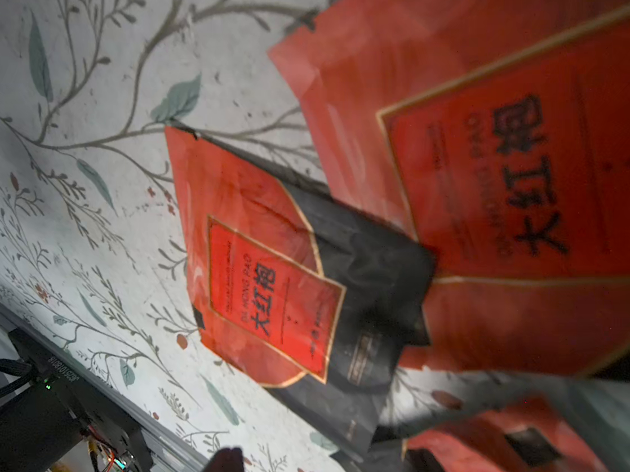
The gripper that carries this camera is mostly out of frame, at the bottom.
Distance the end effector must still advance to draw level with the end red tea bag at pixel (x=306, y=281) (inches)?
1.2
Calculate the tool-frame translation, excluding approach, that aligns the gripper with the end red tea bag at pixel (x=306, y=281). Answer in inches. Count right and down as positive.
[-0.2, -1.3]
